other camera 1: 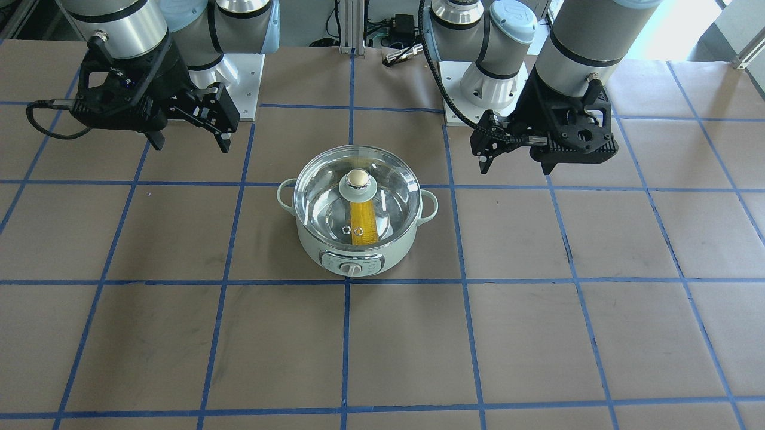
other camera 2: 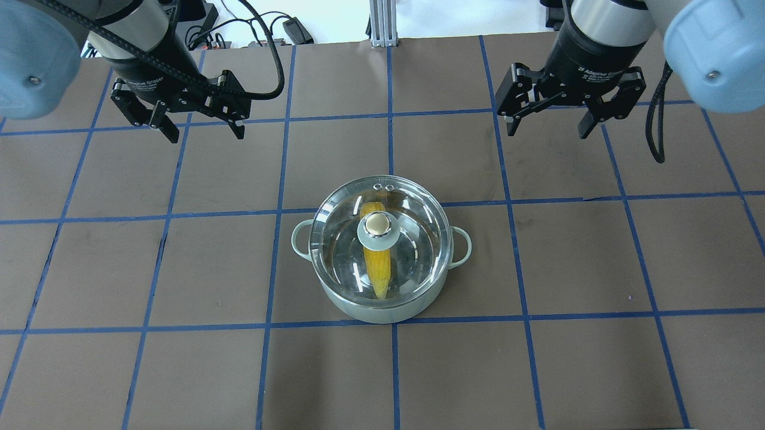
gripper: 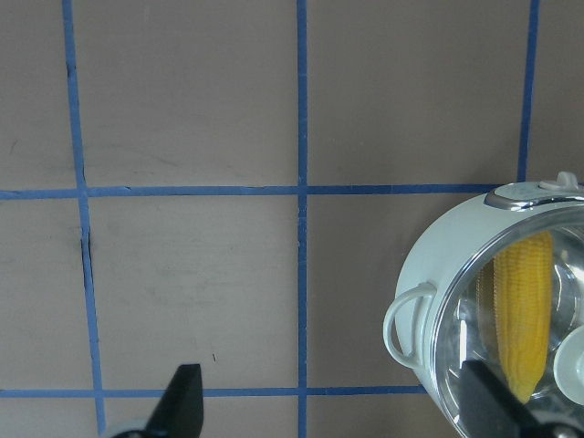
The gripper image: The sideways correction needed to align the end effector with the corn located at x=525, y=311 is 20 centimeters right.
